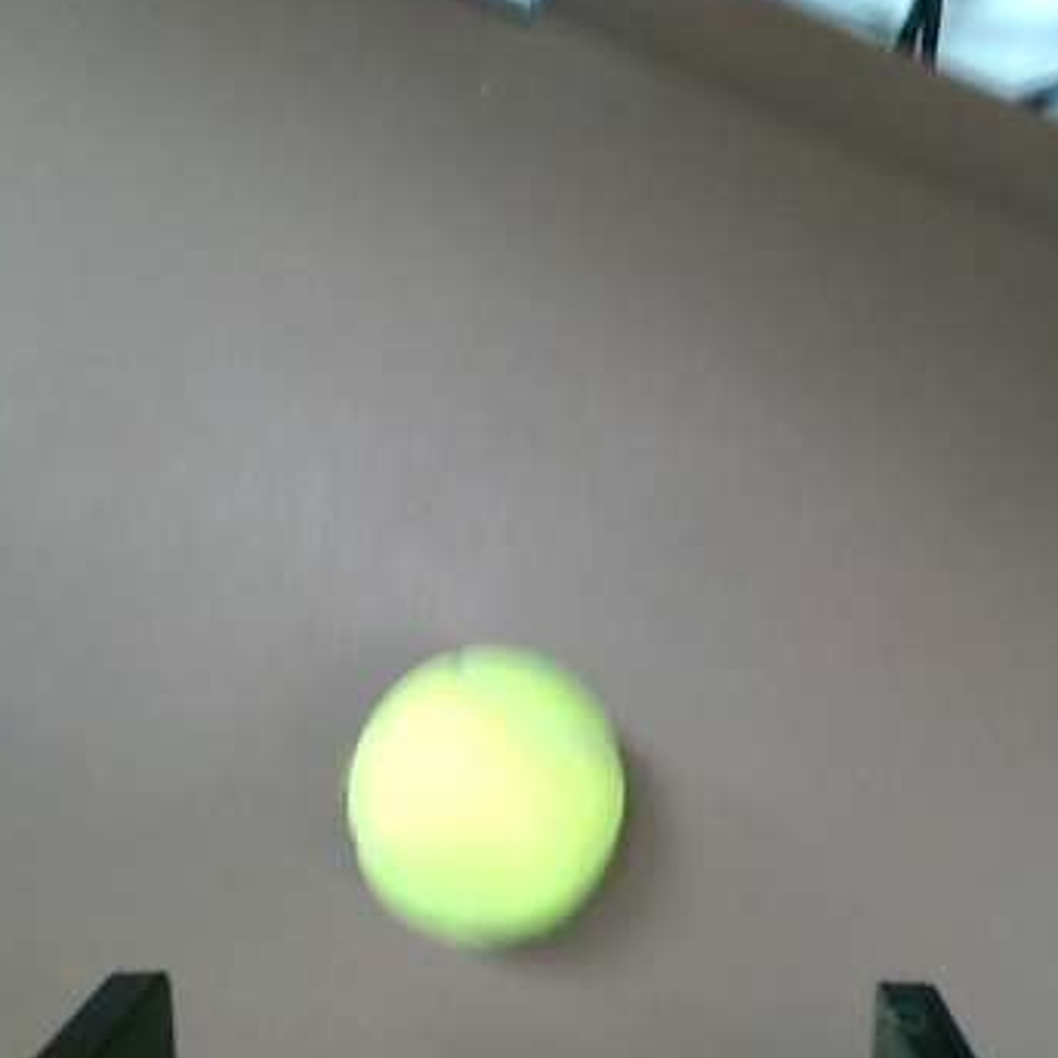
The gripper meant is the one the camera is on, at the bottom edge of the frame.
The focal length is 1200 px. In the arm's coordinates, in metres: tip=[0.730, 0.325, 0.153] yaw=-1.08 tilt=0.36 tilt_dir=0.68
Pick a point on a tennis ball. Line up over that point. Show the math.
Tennis ball: at (485, 794)
Spot straight below the gripper: (607, 943)
Error right in the picture ≈ -0.022 m
Error up in the picture ≈ 0.035 m
Picture right, in the arm's axes = (cos(yaw), sin(yaw)) = (cos(-1.08), sin(-1.08)) = (0.471, -0.882)
Picture up, in the arm's axes = (-sin(yaw), cos(yaw)) = (0.882, 0.471)
Move = error right × picture right + error up × picture up = -0.022 × (0.471, -0.882) + 0.035 × (0.882, 0.471) = (0.021, 0.036) m
New position = tip + move = (0.730, 0.325) + (0.021, 0.036) = (0.751, 0.361) m
Length of the move = √(0.021² + 0.036²) = 0.042 m
Already lined up (within 0.02 m)? 0.042 ≥ 0.02, so no
